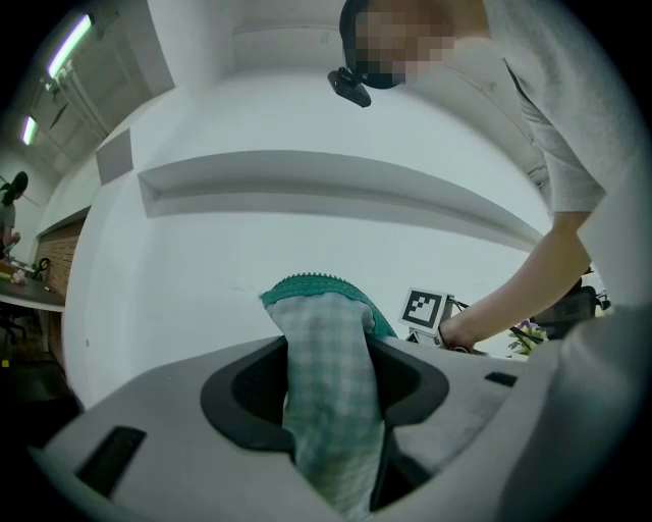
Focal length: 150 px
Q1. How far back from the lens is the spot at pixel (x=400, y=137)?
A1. 562 mm

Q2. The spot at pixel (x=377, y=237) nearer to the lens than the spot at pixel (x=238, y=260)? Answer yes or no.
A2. No

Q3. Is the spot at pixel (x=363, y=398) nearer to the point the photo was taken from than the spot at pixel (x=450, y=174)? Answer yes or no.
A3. Yes

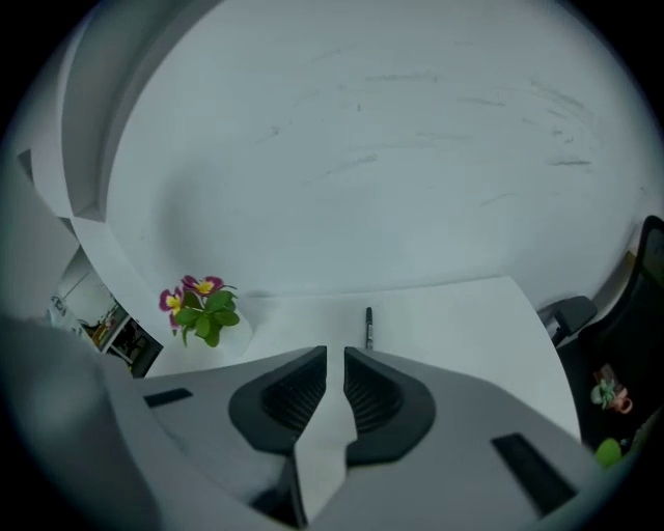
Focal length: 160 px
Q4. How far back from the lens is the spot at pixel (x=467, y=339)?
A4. 181 mm

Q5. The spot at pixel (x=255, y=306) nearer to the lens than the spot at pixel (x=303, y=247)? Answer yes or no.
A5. No

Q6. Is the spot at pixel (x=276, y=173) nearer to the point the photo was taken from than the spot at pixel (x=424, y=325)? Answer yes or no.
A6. Yes

